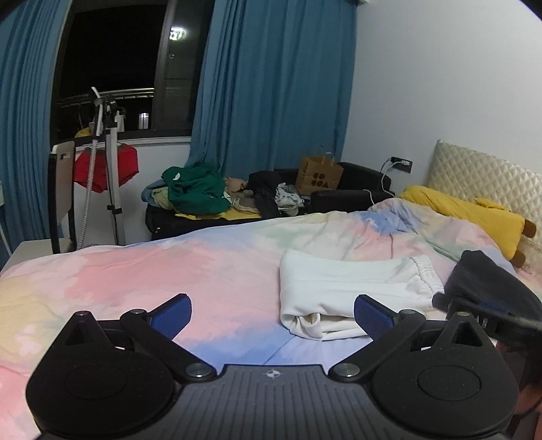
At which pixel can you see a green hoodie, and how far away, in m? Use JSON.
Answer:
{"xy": [196, 189], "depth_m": 1.503}

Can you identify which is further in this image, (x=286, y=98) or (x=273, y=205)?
(x=286, y=98)

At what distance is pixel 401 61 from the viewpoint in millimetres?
1480

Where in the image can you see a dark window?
[112, 50]

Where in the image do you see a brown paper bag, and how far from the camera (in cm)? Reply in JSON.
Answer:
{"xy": [318, 178], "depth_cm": 202.3}

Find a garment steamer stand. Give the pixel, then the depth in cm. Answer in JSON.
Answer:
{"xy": [108, 158], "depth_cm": 105.8}

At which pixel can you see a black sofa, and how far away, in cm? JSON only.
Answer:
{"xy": [342, 196], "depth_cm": 152.0}

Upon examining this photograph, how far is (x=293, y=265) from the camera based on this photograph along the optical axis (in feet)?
2.077

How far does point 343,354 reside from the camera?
43.4cm

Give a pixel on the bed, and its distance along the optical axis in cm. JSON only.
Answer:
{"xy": [220, 270], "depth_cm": 66.0}

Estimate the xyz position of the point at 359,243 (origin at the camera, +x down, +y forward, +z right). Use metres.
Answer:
(0.022, 0.912, 0.314)

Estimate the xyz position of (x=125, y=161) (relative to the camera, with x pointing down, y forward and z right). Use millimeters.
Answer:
(-455, 1272, -895)

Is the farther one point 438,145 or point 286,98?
point 286,98

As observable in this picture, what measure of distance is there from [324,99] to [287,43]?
0.634 m

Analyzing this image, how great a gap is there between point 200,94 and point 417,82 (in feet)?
5.317

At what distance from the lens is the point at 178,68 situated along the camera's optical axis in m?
1.581

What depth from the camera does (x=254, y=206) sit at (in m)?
1.628

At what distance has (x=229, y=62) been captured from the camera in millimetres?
1559

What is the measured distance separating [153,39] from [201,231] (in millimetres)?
1862

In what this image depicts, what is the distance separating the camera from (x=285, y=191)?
1.951 meters

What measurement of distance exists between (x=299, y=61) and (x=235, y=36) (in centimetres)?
59.6

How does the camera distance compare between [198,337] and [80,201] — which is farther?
[80,201]

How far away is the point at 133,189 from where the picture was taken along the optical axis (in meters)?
1.648
